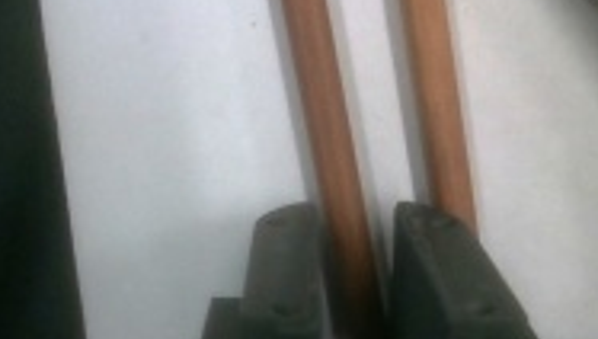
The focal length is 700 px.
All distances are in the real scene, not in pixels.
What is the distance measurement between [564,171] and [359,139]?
33 mm

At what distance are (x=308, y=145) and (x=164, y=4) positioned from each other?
0.102 ft

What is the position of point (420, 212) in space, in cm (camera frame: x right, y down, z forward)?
(1.7, 0.6, 9.6)

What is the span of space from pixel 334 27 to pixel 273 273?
0.156ft

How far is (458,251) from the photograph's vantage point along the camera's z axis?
0.264 ft

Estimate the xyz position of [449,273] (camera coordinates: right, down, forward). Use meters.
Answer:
(0.016, 0.011, 0.076)

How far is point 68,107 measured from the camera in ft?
0.352

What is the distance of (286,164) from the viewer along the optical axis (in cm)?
10.9

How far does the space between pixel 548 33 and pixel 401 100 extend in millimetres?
26

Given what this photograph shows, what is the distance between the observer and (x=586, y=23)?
0.365ft

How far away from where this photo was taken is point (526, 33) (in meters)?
0.111

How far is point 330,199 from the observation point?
0.108m

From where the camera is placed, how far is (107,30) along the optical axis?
108 mm

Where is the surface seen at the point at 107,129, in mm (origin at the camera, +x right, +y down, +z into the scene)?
(-30, -6, 107)

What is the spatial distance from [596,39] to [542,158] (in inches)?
0.81

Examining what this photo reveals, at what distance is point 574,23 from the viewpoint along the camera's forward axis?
11.1 cm

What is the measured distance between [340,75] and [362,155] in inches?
0.51

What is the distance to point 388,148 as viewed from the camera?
11.0cm
